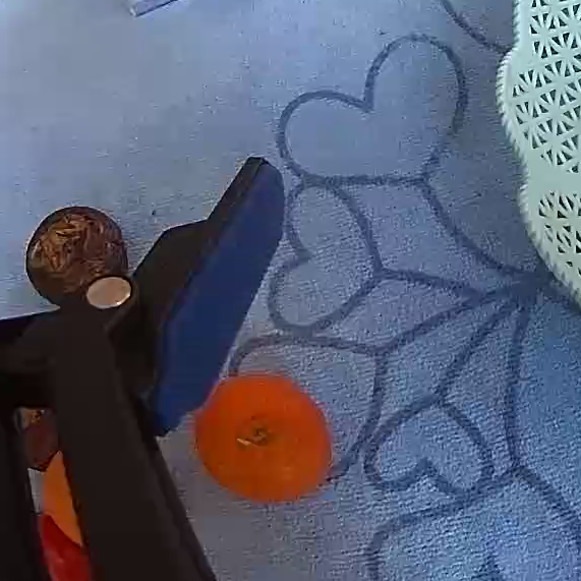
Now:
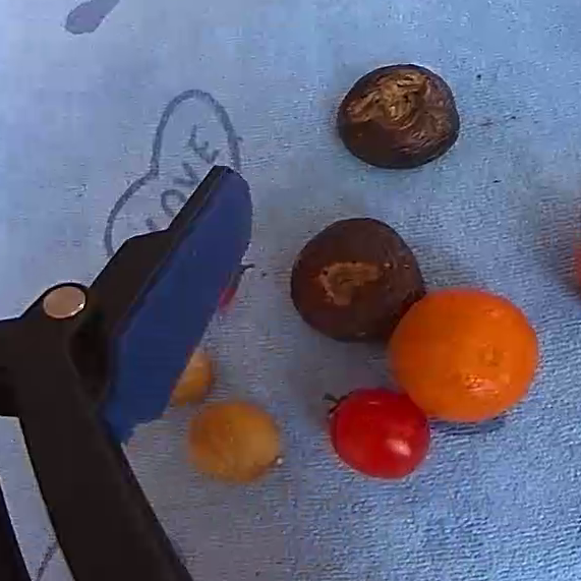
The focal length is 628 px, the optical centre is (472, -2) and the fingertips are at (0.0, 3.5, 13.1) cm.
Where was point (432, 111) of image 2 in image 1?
[91, 259]
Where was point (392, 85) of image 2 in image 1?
[54, 235]
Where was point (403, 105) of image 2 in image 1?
[64, 255]
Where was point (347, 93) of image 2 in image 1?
[33, 235]
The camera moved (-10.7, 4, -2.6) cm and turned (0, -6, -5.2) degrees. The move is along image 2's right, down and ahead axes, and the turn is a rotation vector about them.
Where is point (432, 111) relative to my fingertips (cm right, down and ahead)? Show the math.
Same point in image 1: (91, 259)
Lens distortion: too large to triangulate
Depth by eye ~ 21.3 cm
Right of the camera = (x - centre x) * depth / focal length = (432 - 472) * 21.3 / 628 = -1.4 cm
Down from the camera = (y - centre y) * depth / focal length = (111 - (-2)) * 21.3 / 628 = 3.8 cm
From the fingertips = (right, down, depth) - fingertips = (-1.4, 3.8, 21.3) - (0.0, 3.5, 13.1) = (-1.4, 0.3, 8.2) cm
Between the fingers? no
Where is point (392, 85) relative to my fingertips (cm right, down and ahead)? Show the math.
Same point in image 1: (54, 235)
Lens distortion: too large to triangulate
Depth by eye ~ 21.3 cm
Right of the camera = (x - centre x) * depth / focal length = (392 - 472) * 21.3 / 628 = -2.7 cm
Down from the camera = (y - centre y) * depth / focal length = (85 - (-2)) * 21.3 / 628 = 3.0 cm
From the fingertips = (right, down, depth) - fingertips = (-2.7, 3.0, 21.3) - (0.0, 3.5, 13.1) = (-2.7, -0.5, 8.2) cm
Between the fingers? no
